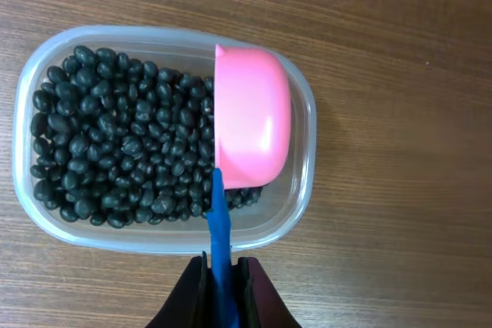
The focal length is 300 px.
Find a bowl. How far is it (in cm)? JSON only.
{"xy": [178, 48], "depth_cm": 16.1}
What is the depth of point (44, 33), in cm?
21.3
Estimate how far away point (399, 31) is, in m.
0.27
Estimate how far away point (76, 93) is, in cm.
15.3
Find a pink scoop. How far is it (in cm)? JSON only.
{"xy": [251, 87], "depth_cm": 13.6}
